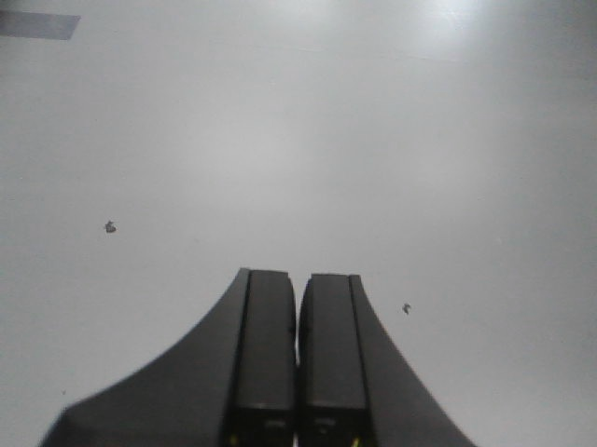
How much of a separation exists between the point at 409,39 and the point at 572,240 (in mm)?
963

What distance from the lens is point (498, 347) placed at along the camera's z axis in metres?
1.036

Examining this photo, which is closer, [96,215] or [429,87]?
[96,215]

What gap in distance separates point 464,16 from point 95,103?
1.459m

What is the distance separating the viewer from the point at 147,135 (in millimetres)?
1410

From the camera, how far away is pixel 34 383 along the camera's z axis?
0.888 m

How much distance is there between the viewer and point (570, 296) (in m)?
1.128

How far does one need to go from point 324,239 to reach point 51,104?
38.10 inches

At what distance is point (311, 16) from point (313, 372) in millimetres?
1942

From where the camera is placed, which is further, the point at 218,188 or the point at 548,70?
the point at 548,70

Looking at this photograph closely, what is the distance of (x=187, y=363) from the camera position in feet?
0.249

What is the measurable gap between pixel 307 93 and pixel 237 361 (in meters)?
1.573

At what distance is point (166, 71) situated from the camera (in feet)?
5.268

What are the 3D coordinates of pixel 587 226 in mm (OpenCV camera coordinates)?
(837, 66, 1296)

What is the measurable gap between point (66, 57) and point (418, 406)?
1.826 meters

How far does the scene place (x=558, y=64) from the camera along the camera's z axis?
1.736 m

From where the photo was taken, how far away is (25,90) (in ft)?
4.732

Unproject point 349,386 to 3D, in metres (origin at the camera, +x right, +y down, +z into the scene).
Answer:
(0.010, 0.030, 0.076)

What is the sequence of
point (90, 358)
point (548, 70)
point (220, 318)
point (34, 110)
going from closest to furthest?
point (220, 318)
point (90, 358)
point (34, 110)
point (548, 70)

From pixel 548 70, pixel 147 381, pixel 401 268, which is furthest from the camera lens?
pixel 548 70

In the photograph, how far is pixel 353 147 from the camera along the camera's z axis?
1.448m

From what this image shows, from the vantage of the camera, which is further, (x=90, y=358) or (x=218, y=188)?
(x=218, y=188)

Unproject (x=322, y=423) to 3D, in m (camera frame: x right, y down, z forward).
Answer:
(0.005, 0.035, 0.073)
